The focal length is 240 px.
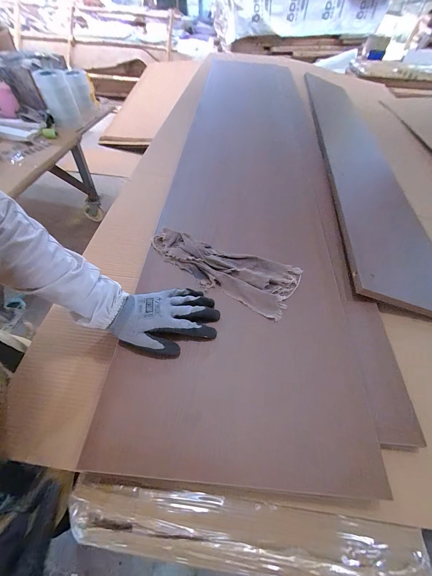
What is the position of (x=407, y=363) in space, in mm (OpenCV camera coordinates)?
(335, 132, 421)

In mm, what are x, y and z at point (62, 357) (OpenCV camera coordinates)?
(-259, 118, 409)

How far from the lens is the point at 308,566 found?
282 mm

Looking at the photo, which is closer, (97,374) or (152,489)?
(152,489)

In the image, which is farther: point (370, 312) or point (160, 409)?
point (370, 312)

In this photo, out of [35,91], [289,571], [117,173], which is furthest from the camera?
[117,173]

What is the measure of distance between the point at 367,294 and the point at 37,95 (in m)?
1.797

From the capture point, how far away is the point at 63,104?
123.9 centimetres

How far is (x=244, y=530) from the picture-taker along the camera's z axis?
29.0cm

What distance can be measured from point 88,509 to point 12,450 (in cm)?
14.0

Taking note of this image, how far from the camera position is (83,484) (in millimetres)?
311

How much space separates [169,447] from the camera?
318mm

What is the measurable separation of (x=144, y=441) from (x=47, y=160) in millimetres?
1320

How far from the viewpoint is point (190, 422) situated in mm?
335

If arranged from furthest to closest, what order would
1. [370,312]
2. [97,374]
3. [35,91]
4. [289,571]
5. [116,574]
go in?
[35,91]
[116,574]
[370,312]
[97,374]
[289,571]

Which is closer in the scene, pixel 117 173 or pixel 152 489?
pixel 152 489

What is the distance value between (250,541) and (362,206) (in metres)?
0.937

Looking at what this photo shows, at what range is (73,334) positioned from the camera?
43.1cm

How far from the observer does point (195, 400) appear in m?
0.353

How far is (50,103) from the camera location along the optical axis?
1.256 m

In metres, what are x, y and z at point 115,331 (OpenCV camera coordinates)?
(-0.151, 0.066, 0.364)

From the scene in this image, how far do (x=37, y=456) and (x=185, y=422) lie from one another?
20.6 cm

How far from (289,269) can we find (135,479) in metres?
0.417
